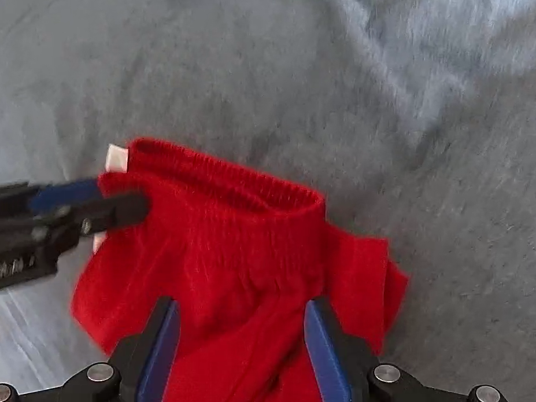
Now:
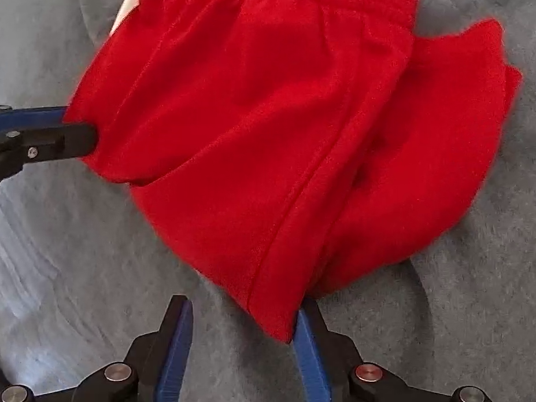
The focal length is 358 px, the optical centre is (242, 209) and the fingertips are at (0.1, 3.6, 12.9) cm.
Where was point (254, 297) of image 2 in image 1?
out of view
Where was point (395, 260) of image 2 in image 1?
out of view
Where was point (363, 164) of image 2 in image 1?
[278, 375]
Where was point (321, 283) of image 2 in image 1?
out of view
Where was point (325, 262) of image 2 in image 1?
out of view
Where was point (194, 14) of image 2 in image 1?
[152, 256]
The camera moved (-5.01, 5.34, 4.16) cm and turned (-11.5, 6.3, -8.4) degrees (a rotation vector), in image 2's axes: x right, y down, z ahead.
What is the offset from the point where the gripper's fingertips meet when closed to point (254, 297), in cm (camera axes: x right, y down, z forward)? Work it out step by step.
Match in image 1: out of view, so can't triangulate
Estimated depth: about 11.9 cm
Right of the camera = (x - centre x) * depth / focal length = (254 - 242) * 11.9 / 358 = 0.4 cm
Down from the camera = (y - centre y) * depth / focal length = (297 - 209) * 11.9 / 358 = 2.9 cm
From the fingertips = (right, down, depth) - fingertips = (0.4, 2.9, 11.9) - (0.1, 3.6, 12.9) = (0.3, -0.7, -1.0) cm
Between the fingers? yes
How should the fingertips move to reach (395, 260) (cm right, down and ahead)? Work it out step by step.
Match in image 1: out of view, so can't triangulate
Estimated depth: about 11.1 cm
Right of the camera: about 5.1 cm
Down from the camera: about 1.7 cm
From the fingertips = (right, down, depth) - fingertips = (5.1, 1.7, 11.1) - (0.1, 3.6, 12.9) = (5.0, -1.9, -1.8) cm
Between the fingers? no
